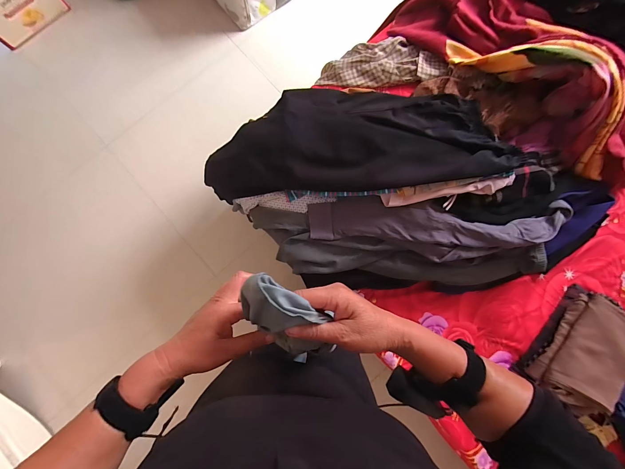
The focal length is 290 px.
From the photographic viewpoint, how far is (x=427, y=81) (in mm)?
891

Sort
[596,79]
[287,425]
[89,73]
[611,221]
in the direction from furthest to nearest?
1. [89,73]
2. [611,221]
3. [596,79]
4. [287,425]

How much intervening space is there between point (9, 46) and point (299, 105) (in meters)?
1.538

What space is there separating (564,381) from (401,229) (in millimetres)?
553

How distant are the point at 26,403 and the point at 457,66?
2.208 m

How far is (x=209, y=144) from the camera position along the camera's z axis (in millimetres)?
1381

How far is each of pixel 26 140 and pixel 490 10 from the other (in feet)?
7.069

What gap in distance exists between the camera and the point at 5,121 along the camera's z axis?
1488 millimetres

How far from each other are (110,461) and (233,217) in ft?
3.600

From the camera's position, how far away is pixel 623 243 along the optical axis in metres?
0.873

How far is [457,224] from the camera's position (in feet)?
2.363

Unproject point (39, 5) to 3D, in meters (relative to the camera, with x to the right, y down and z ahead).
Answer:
(-1.248, -1.043, 1.329)

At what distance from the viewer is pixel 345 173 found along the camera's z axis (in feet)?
2.513

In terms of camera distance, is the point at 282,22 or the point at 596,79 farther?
the point at 282,22

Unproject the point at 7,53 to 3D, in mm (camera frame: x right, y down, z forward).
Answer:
(-1444, -855, 1379)

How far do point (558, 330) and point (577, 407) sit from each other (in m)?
0.193

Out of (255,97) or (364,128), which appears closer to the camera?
(364,128)

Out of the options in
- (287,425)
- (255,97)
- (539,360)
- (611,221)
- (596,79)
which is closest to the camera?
(287,425)

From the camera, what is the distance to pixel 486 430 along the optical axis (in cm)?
29.6

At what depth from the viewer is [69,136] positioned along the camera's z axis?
1.576m

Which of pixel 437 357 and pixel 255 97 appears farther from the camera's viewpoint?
pixel 255 97

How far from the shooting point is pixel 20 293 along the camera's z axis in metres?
1.435

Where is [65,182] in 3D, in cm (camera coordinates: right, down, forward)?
(-132.6, -27.8, 156.1)
